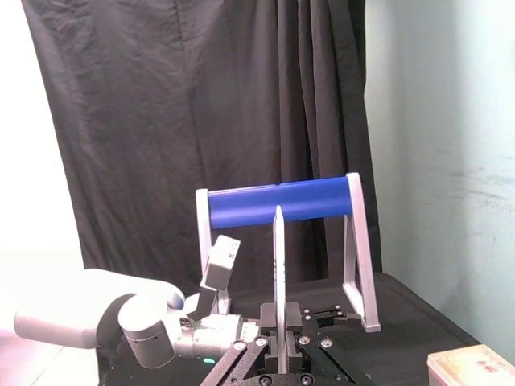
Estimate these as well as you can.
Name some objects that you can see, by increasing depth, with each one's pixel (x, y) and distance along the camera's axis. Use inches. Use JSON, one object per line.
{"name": "cardboard box", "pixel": [477, 365], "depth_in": 15.1}
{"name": "black curtain", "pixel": [154, 103], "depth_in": 50.9}

